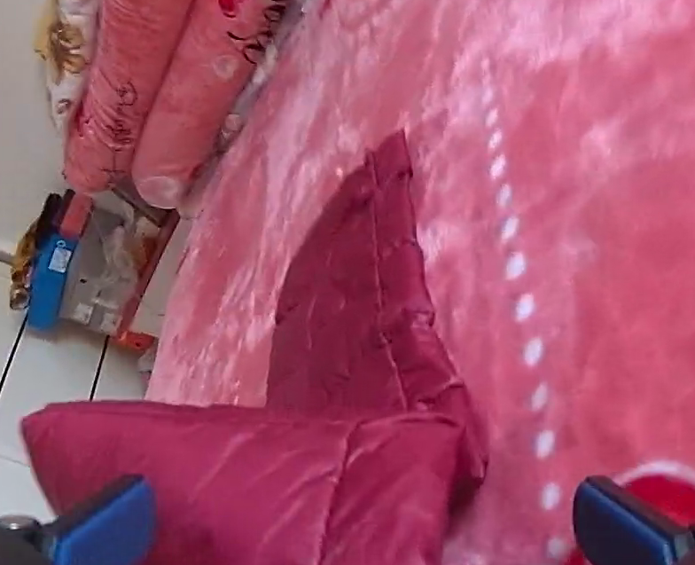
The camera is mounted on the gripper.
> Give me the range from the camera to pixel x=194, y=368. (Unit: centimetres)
about 71.4 centimetres
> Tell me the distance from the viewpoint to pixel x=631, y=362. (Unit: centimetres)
about 16.2 centimetres
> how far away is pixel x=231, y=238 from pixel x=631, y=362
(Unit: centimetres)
about 68.1 centimetres
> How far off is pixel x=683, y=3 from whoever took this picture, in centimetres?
about 18.8 centimetres
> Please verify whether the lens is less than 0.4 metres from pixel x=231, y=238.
no
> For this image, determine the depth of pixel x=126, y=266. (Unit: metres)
about 1.777 metres
